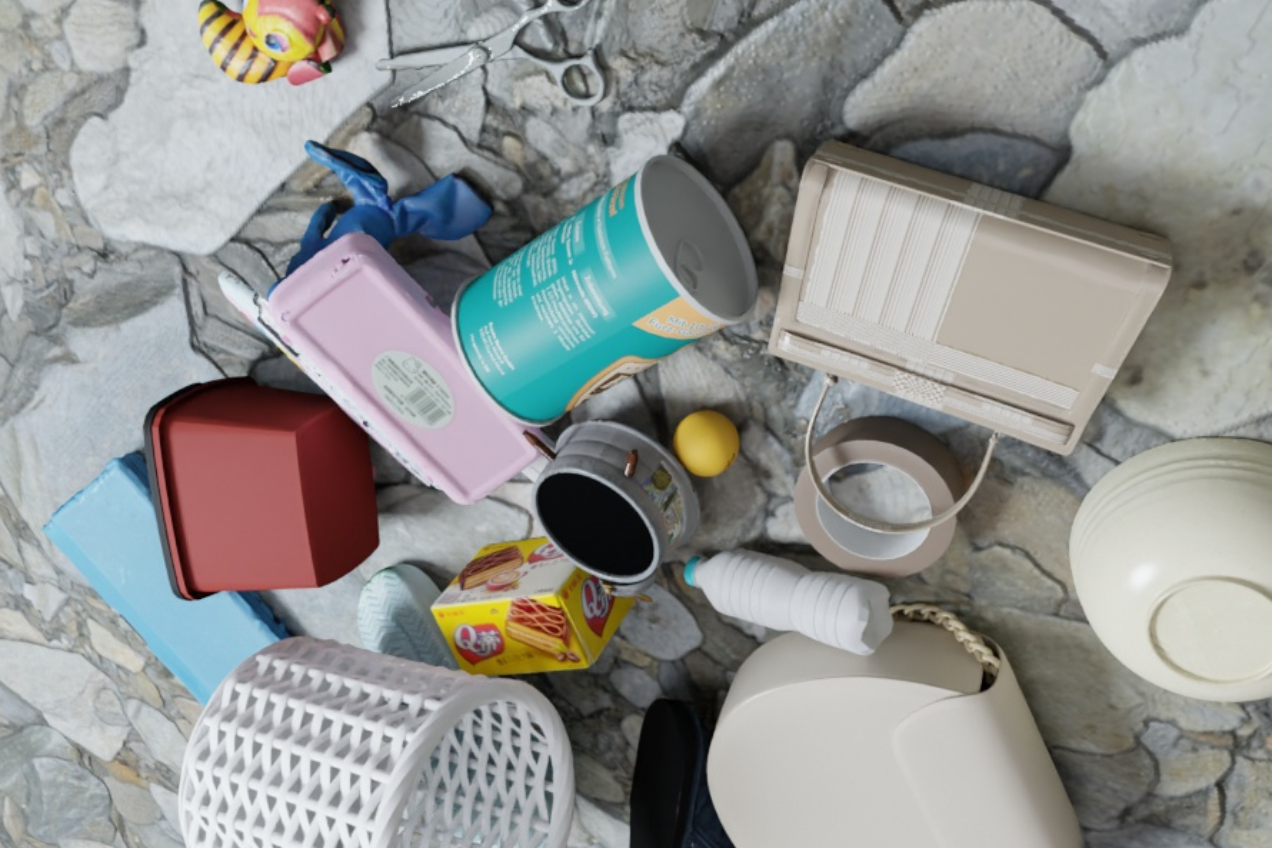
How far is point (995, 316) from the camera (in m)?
0.66
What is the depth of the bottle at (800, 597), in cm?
81.4
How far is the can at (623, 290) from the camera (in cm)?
74.2
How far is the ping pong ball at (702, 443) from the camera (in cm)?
79.6
